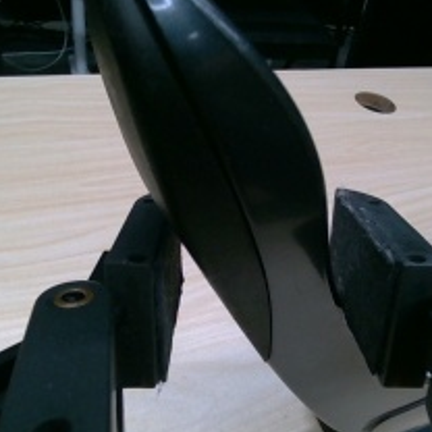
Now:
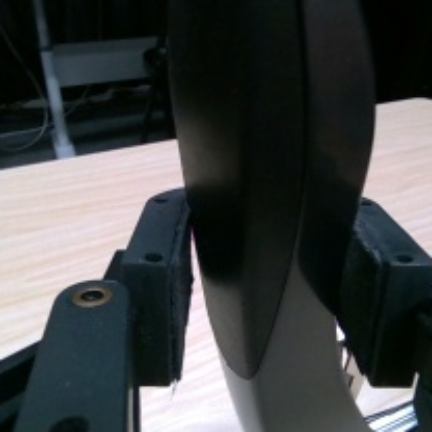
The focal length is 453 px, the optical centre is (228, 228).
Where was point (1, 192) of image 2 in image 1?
[51, 96]
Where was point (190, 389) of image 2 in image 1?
hidden
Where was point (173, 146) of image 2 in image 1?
hidden
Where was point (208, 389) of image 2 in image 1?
hidden
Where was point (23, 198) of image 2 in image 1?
[75, 106]
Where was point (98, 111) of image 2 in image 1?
hidden
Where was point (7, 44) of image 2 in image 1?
out of view
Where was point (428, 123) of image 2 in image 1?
out of view
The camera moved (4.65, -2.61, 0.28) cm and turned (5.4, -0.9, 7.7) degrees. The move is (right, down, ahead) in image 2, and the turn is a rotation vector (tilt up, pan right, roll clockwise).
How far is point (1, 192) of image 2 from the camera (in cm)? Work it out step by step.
Match in image 1: (51, 96)
Lens distortion: small
Corrected for the turn = (51, 96) rotated by (-5.4, 0.9, -7.7) degrees = (50, 165)
Disparity in x = 50 - 1 = 49 px
Pixels from centre = 50 - 228 = -178 px
Depth = (focal length · move right - pixels from centre · move ahead) / disparity = (453 · 4.65 - (-178) · 0.28) / 49 = (2106.45 - (-49.84)) / 49 = 2156.29 / 49 = 44.0 cm
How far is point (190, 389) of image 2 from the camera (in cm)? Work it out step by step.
Match in image 1: hidden, so can't triangulate
Depth ≈ 27.8 cm
